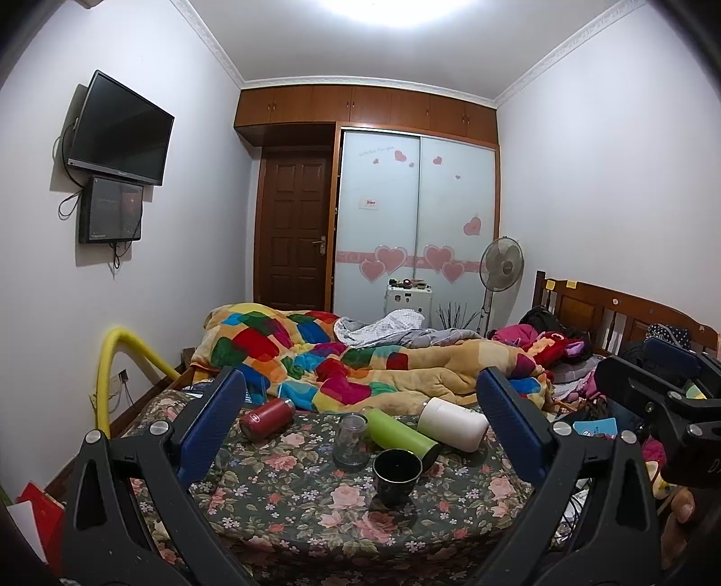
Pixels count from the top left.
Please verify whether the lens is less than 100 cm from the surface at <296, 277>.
no

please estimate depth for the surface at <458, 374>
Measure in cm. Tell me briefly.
Measured from the camera, the surface at <458, 374> is 88.4 cm away.

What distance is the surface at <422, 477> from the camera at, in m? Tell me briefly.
The z-distance from the camera to the surface at <422, 477> is 0.401 m.

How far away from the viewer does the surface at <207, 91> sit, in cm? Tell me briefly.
The surface at <207, 91> has a depth from the camera of 145.8 cm.

